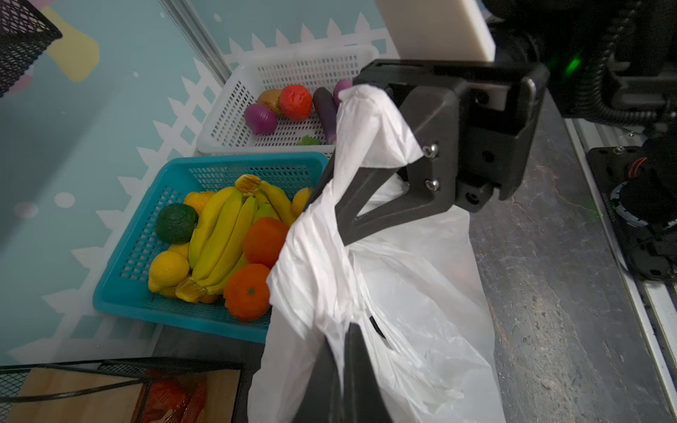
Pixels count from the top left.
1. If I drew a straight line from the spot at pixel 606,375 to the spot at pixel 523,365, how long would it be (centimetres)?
About 8.4 centimetres.
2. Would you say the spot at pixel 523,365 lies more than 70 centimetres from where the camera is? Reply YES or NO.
NO.
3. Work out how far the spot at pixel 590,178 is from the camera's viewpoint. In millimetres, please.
About 375 millimetres.
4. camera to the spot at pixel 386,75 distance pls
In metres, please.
About 0.128 metres.
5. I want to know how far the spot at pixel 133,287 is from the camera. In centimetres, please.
About 40.0 centimetres.
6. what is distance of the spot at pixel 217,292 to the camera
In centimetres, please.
About 37.1 centimetres.
